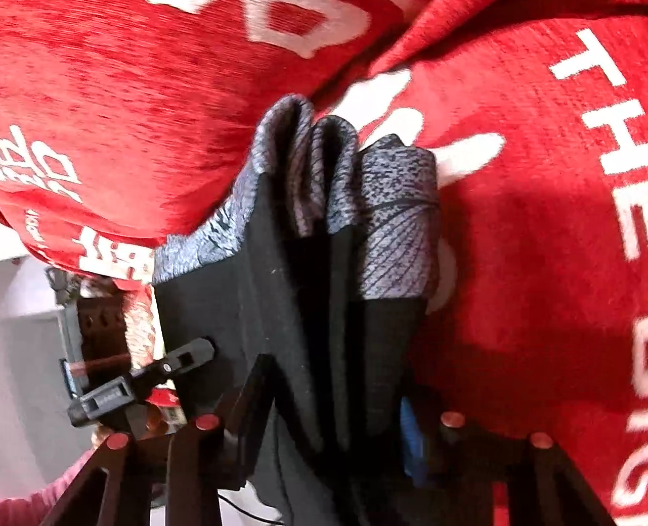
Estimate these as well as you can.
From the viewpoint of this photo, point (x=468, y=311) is 134 mm away.
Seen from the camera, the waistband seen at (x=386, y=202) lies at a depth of 95 mm.
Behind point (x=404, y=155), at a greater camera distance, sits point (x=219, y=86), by 77 mm.
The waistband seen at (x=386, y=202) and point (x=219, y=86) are 154 mm apart.
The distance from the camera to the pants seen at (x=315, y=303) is 99 mm.
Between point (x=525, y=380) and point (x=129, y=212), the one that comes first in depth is point (x=525, y=380).
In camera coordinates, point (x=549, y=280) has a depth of 104 mm.
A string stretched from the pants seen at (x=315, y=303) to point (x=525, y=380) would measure 98 mm.
